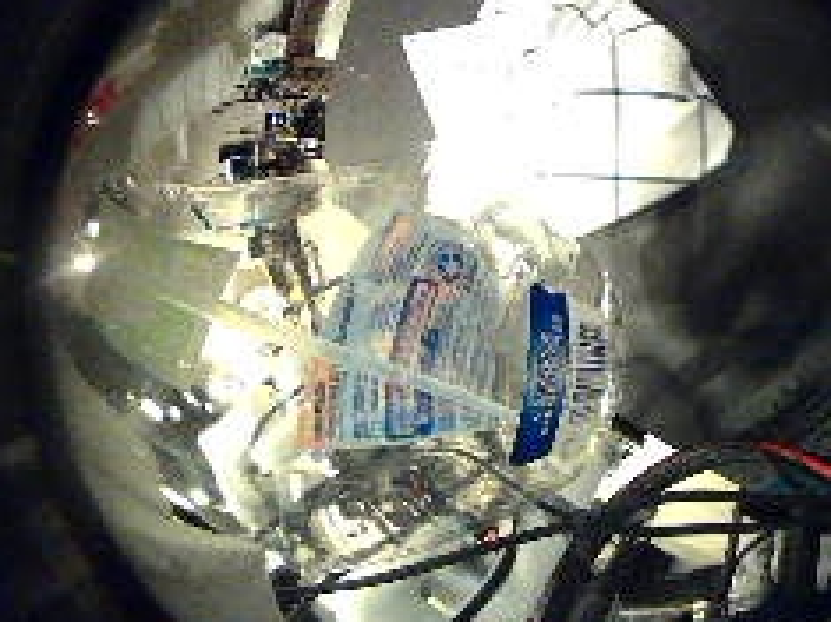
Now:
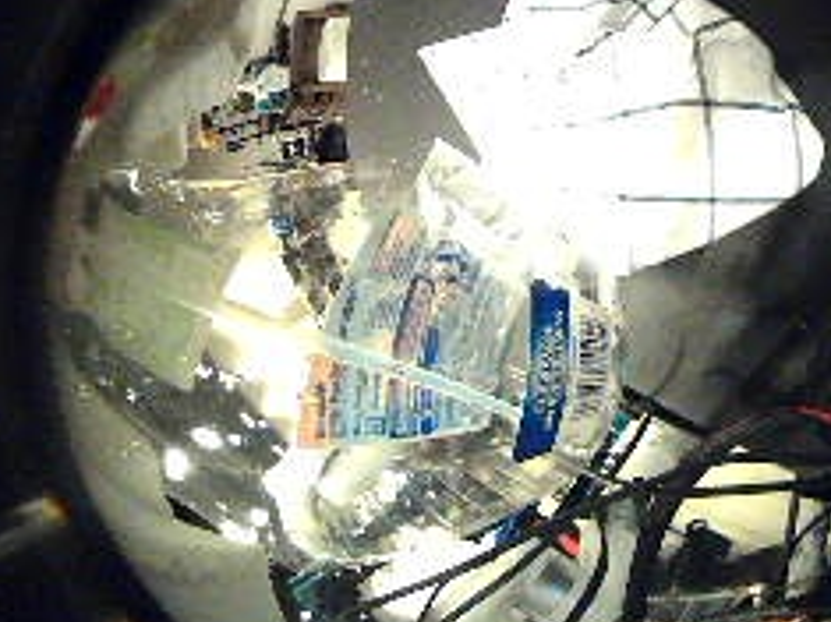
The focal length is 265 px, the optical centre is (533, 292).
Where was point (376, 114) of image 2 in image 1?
[356, 94]
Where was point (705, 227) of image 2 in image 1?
[621, 206]
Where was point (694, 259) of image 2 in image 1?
[618, 243]
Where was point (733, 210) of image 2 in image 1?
[647, 190]
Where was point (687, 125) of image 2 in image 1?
[609, 112]
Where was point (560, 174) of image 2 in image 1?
[502, 156]
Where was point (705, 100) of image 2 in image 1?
[626, 91]
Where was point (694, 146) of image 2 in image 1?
[613, 131]
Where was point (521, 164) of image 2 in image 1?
[472, 146]
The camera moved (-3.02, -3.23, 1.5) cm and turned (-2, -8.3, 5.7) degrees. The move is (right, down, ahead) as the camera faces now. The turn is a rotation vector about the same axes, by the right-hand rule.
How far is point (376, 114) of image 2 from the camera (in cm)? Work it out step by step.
In image 1: (356, 94)
Lens distortion: too large to triangulate
Depth by eye ≈ 40.2 cm
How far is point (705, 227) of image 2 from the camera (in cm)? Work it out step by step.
In image 1: (621, 206)
Lens distortion: too large to triangulate
Depth by eye ≈ 14.9 cm
